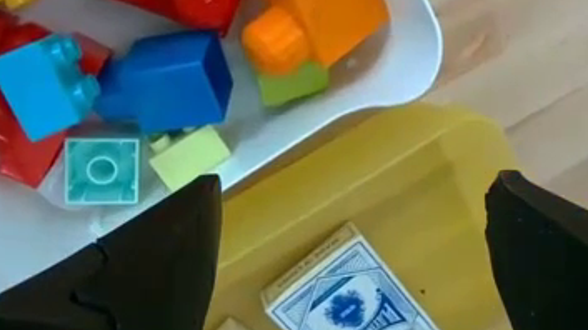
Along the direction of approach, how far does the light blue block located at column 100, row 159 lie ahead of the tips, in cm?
Something like 11.9 cm.
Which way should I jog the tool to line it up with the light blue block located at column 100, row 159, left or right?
Looks like left.
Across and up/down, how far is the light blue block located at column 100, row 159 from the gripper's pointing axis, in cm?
It's 10.0 cm to the left and 5.1 cm down.
